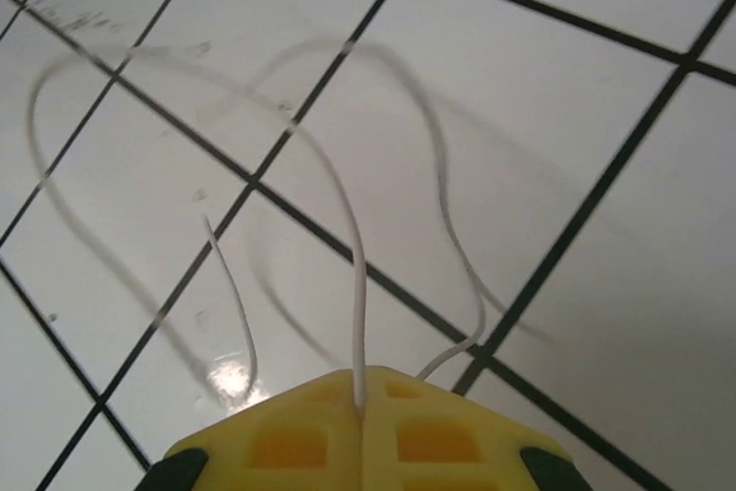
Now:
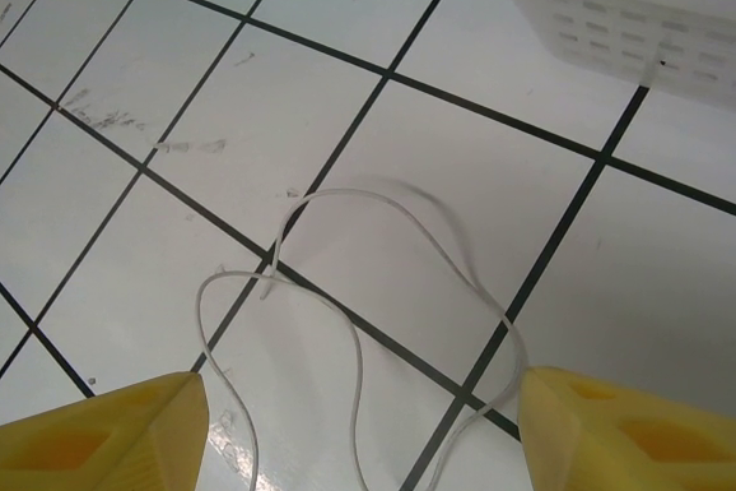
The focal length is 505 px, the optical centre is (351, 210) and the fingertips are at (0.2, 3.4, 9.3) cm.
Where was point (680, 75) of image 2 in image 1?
out of view
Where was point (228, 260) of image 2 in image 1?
[208, 184]
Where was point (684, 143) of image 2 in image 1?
out of view
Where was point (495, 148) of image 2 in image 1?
[541, 50]
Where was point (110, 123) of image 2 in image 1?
[81, 24]
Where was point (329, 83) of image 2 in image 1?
out of view
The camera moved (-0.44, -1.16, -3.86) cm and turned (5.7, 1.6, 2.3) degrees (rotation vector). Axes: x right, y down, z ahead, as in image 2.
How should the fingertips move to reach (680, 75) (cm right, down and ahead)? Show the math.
In image 1: out of view, so can't triangulate
Depth: about 16.0 cm
Right of the camera: about 10.6 cm
Down from the camera: about -4.3 cm
From the fingertips = (right, down, depth) - fingertips = (10.6, -4.3, 16.0) - (0.2, 3.4, 9.3) = (10.4, -7.7, 6.7) cm
Would closing now pinch that exact spot? no
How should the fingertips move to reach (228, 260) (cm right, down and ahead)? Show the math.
In image 1: (208, 184)
Lens distortion: small
Corrected for the turn = (208, 184) rotated by (-5.7, -1.6, -2.3) degrees = (193, 240)
Shift in x = 193 - 228 = -35 px
Pixels from centre = 193 - 351 = -158 px
Depth = (focal length * move right - pixels from centre * move ahead) / shift = (505 * (-0.44) - (-158) * (-3.86)) / (-35) = (-222.2 - 609.88) / (-35) = -832.08 / (-35) = 23.8 cm
Right of the camera = (x - centre x) * depth / focal length = (228 - 351) * 23.8 / 505 = -5.8 cm
Down from the camera = (y - centre y) * depth / focal length = (260 - 210) * 23.8 / 505 = 2.4 cm
From the fingertips = (right, down, depth) - fingertips = (-5.8, 2.4, 23.8) - (0.2, 3.4, 9.3) = (-6.0, -1.0, 14.5) cm
Would closing now pinch that exact spot? no
